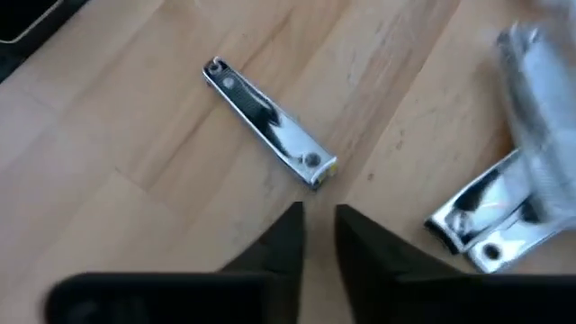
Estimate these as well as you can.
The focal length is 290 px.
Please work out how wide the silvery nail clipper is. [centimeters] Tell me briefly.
The real width of the silvery nail clipper is roughly 1.5cm.
